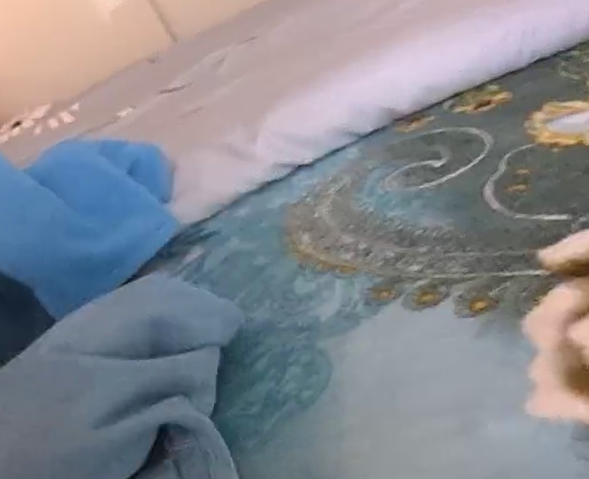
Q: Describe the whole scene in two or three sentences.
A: A teal and dark green patterned fabric with swirls and yellowish flower shapes is spread out, with a pale grey and whitish cover along its upper edge. Bright blue and greyish-blue cloth-like shapes are on the left, and a pale, fuzzy-looking object is at the right edge. A plain beige surface is visible in the upper left corner.
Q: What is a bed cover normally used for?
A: It is normally used to cover a bed and help keep a sleeper warm.
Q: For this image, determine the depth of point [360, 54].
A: approx. 20.9 inches
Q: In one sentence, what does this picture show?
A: It shows a slightly blurry close view of patterned teal fabric beside a pale cover, with blue cloth-like shapes on the left.
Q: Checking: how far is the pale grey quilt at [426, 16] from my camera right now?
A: approx. 21.9 inches
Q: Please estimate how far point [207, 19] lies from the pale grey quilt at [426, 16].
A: approx. 52.3 inches
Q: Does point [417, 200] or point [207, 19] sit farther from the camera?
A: point [207, 19]
